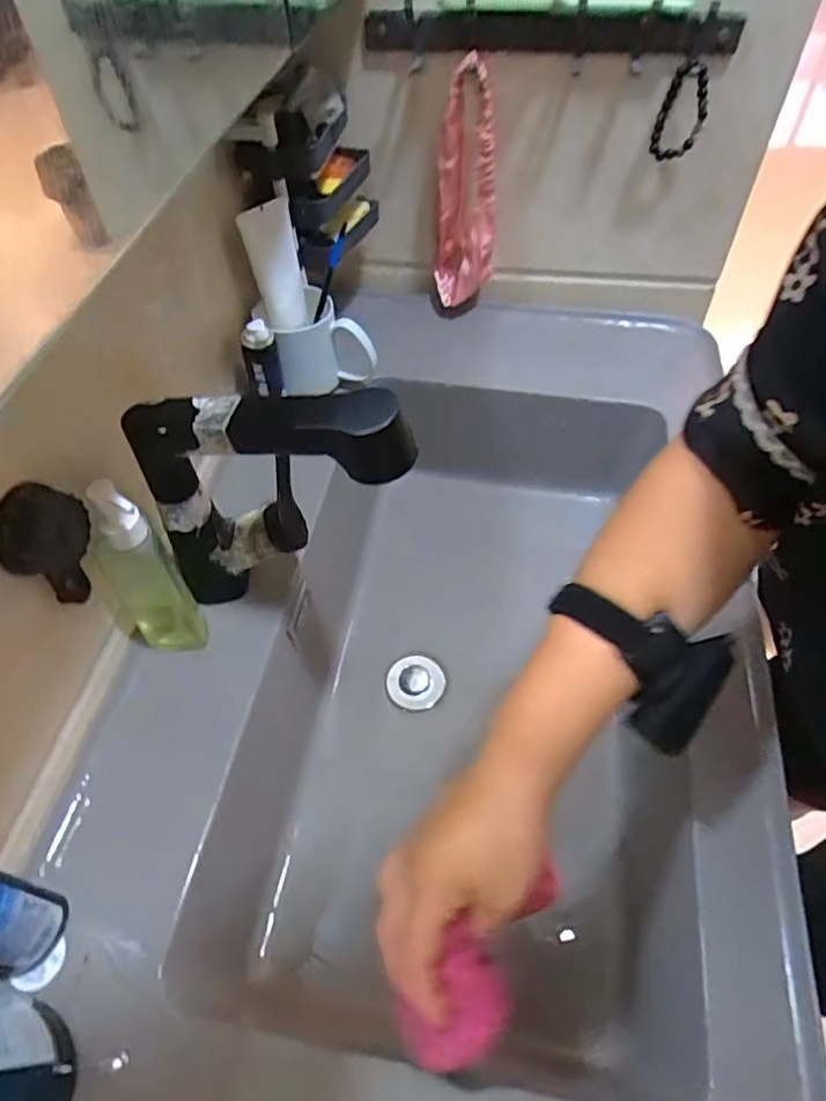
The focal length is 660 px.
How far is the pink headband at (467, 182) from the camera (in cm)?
68.9
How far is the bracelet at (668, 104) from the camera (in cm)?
60.9
